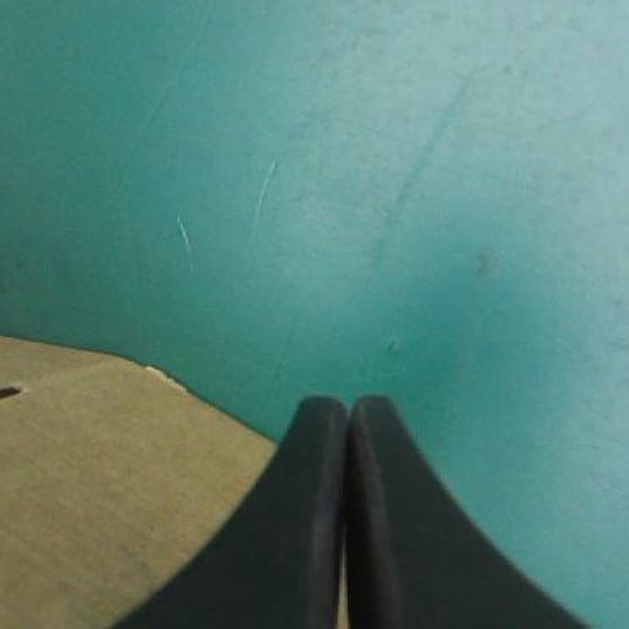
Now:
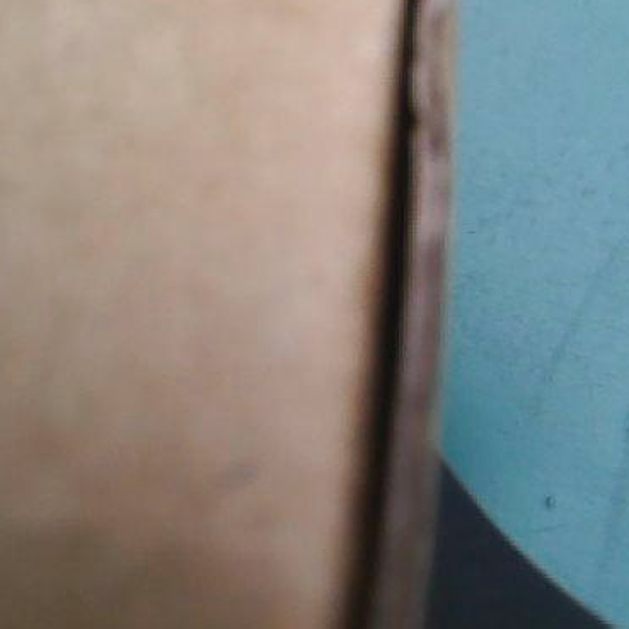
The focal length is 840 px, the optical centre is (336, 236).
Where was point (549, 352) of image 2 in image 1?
[395, 192]
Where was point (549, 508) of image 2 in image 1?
[393, 352]
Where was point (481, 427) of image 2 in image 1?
[325, 271]
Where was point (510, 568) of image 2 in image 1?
on the gripper
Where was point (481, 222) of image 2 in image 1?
[324, 54]
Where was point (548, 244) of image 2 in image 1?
[394, 75]
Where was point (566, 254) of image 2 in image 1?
[414, 86]
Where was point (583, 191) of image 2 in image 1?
[433, 14]
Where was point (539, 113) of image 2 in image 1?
out of view
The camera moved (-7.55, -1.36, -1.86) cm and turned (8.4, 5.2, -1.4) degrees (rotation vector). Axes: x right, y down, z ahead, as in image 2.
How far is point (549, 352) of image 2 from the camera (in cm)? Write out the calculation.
In image 1: (395, 192)
Lens distortion: small
With the camera's turn undone = (395, 192) rotated by (-8.4, -5.2, 1.4) degrees = (318, 316)
Parallax in x = 318 - 549 = -231 px
Pixels from centre = 318 - 336 = -18 px
Depth = (focal length × move right - pixels from centre × move ahead) / parallax = (840 × (-7.55) - (-18) × (-1.86)) / (-231) = (-6342 - 33.48) / (-231) = -6375.48 / (-231) = 27.6 cm
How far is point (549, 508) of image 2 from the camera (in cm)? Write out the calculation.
In image 1: (393, 352)
Lens distortion: small
With the camera's turn undone = (393, 352) rotated by (-8.4, -5.2, 1.4) degrees = (313, 481)
Parallax in x = 313 - 549 = -236 px
Pixels from centre = 313 - 336 = -23 px
Depth = (focal length × move right - pixels from centre × move ahead) / parallax = (840 × (-7.55) - (-23) × (-1.86)) / (-236) = (-6342 - 42.78) / (-236) = -6384.78 / (-236) = 27.1 cm
